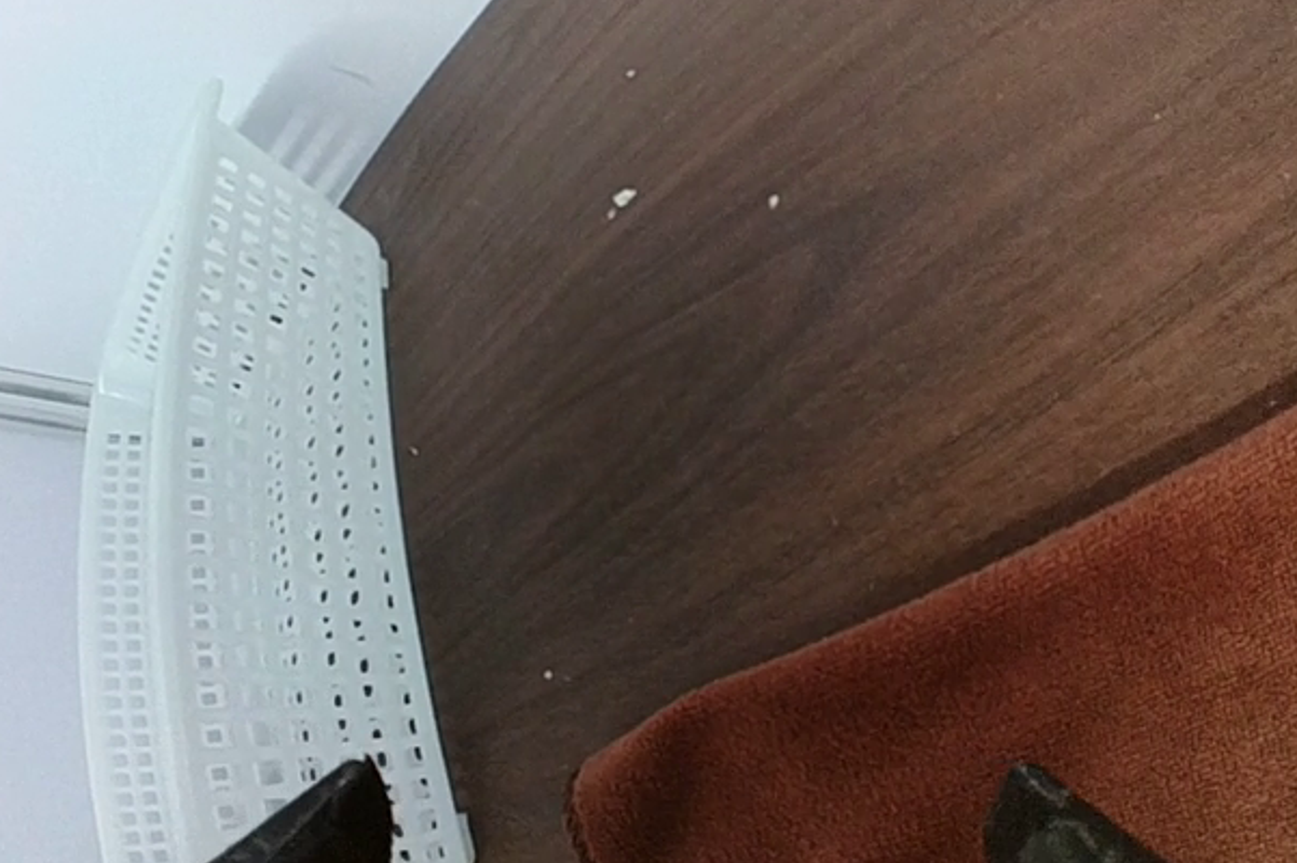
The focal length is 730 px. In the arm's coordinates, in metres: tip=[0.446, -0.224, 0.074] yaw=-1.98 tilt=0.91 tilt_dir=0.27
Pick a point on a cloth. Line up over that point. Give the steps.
Cloth: pixel (1159, 654)
Spot straight below the gripper: (860, 754)
Offset right in the picture ≈ 0.058 m
Offset up in the picture ≈ 0.019 m
Picture right, in the arm's axes = (cos(yaw), sin(yaw)) = (cos(-1.98), sin(-1.98)) = (-0.398, -0.917)
Picture up, in the arm's axes = (-sin(yaw), cos(yaw)) = (0.917, -0.398)
Move = offset right · picture right + offset up · picture up = 0.058 · (-0.398, -0.917) + 0.019 · (0.917, -0.398) = (-0.006, -0.061) m
Goal = tip + move = (0.446, -0.224) + (-0.006, -0.061) = (0.440, -0.285) m
Length of the move = √((-0.006)² + (-0.061)²) = 0.061 m
Lined up before the move (within 0.02 m)? 0.061 ≥ 0.02, so no
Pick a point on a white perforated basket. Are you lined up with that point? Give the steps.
White perforated basket: pixel (253, 656)
Spot straight below the gripper: (860, 754)
Offset right in the picture ≈ -0.134 m
Offset up in the picture ≈ 0.012 m
Picture right, in the arm's axes = (cos(yaw), sin(yaw)) = (cos(-1.98), sin(-1.98)) = (-0.398, -0.917)
Picture up, in the arm's axes = (-sin(yaw), cos(yaw)) = (0.917, -0.398)
Move = offset right · picture right + offset up · picture up = -0.134 · (-0.398, -0.917) + 0.012 · (0.917, -0.398) = (0.064, 0.118) m
Goal = tip + move = (0.446, -0.224) + (0.064, 0.118) = (0.510, -0.106) m
Length of the move = √(0.064² + 0.118²) = 0.134 m
Lined up (within 0.02 m)? 0.134 ≥ 0.02, so no
